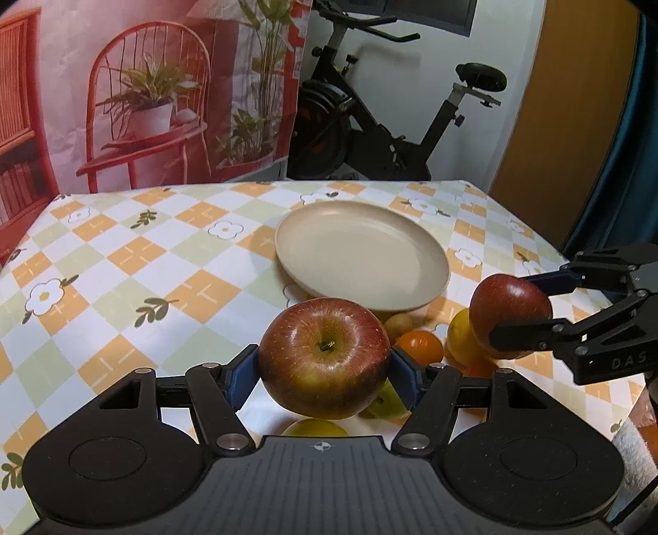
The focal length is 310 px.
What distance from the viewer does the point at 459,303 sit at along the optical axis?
1.044 ft

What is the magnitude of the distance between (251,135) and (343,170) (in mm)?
563

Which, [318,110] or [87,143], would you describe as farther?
[318,110]

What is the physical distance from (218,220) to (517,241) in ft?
1.587

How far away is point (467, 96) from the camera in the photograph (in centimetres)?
114.1

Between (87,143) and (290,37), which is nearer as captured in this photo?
(87,143)

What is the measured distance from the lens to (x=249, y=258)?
32.7 centimetres

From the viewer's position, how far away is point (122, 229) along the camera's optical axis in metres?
0.333

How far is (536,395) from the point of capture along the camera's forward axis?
0.070m

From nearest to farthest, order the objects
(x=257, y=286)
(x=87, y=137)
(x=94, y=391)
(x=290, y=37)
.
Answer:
1. (x=94, y=391)
2. (x=257, y=286)
3. (x=87, y=137)
4. (x=290, y=37)

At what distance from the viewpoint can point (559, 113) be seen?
0.587 m

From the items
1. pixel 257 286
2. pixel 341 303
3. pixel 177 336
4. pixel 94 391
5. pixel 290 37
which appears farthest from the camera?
pixel 290 37

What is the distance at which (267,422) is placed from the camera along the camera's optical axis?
0.643 ft

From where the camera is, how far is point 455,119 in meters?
1.031

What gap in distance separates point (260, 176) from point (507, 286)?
121.3 cm

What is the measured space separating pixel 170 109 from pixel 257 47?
0.407 m

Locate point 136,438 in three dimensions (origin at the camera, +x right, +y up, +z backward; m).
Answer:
(-0.043, -0.037, -0.054)

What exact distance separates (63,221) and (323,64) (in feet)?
4.020

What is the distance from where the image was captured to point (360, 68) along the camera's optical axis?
4.266 ft

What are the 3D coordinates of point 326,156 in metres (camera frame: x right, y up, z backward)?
(0.016, 0.569, -1.368)

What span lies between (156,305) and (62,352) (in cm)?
10.7

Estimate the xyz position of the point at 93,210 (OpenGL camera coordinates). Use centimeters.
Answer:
(-34.4, 10.2, -36.1)

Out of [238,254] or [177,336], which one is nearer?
[177,336]
